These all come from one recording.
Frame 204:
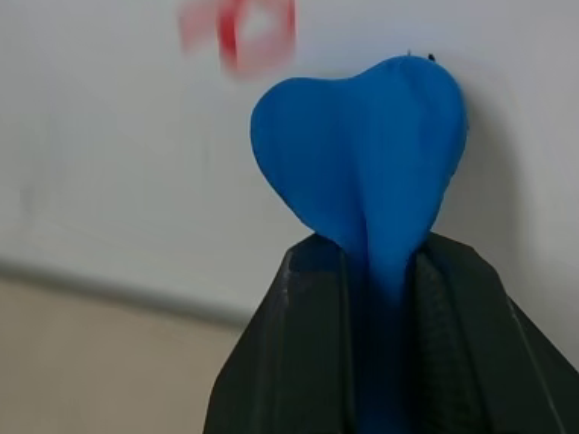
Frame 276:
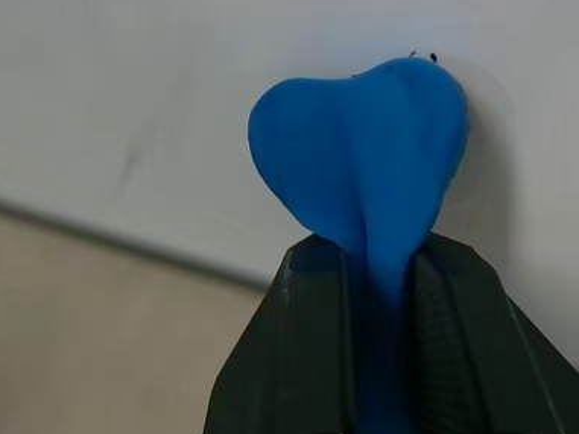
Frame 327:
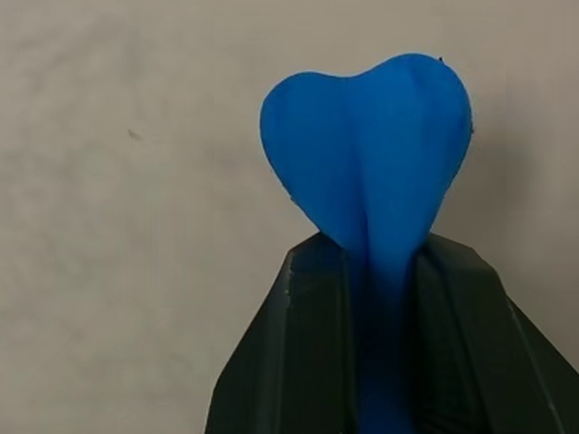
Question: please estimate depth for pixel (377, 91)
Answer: roughly 8.9cm

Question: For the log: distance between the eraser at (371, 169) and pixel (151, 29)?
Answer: roughly 9.1cm

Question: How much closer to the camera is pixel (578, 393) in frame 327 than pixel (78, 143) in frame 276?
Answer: 7.0cm

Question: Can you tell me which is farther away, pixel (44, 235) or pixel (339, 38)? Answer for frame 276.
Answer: pixel (44, 235)

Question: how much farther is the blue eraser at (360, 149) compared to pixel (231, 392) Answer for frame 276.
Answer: roughly 2.4cm

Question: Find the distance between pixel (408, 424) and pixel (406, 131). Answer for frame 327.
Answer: roughly 4.1cm

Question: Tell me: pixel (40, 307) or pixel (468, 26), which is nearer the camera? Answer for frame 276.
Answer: pixel (468, 26)

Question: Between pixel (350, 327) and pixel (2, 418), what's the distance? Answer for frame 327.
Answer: roughly 8.9cm

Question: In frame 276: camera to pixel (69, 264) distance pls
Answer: roughly 15.4cm

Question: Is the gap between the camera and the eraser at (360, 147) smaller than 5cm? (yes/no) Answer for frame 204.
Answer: no

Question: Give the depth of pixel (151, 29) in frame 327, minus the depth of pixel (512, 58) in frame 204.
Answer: 5.7cm

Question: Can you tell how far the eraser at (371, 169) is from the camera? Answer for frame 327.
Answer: roughly 8.8cm

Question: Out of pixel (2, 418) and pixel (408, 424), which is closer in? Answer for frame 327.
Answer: pixel (408, 424)

